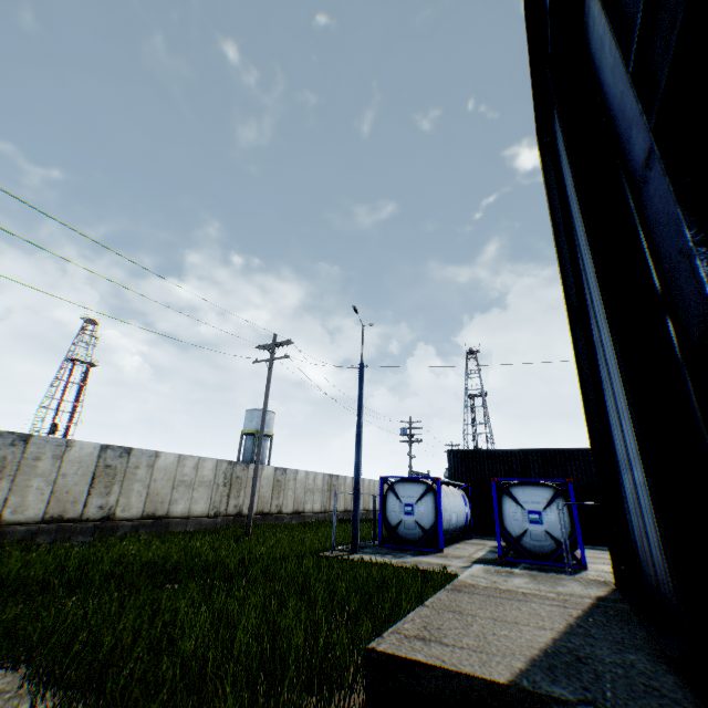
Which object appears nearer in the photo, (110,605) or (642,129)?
(642,129)

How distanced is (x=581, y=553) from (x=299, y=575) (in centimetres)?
1053

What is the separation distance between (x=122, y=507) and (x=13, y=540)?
12.6 feet

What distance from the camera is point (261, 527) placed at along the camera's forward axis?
19344mm

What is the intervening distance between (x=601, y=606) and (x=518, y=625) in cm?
231

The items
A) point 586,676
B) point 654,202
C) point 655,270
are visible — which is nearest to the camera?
point 586,676

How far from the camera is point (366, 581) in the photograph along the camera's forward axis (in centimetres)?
875

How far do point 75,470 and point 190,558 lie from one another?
20.5 feet

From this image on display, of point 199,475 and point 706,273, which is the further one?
point 199,475

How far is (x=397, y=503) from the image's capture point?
53.9 ft

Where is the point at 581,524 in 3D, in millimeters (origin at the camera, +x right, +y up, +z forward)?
(13516, -10162, 21047)

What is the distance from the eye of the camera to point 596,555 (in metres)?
16.0

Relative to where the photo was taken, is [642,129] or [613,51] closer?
[642,129]

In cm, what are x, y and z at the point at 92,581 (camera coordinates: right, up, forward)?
(-582, -505, 787)

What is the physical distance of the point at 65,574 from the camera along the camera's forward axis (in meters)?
7.80

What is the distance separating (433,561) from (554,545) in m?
4.75

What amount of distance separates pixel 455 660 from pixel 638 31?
6003mm

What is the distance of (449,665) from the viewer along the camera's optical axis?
12.1 feet

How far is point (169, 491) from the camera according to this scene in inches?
664

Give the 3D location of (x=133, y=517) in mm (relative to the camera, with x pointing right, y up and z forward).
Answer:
(-9522, -7040, 15273)

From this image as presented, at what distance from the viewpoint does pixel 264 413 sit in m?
17.1

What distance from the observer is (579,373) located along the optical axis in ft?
28.5

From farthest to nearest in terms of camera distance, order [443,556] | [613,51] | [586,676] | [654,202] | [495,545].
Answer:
[495,545], [443,556], [613,51], [654,202], [586,676]
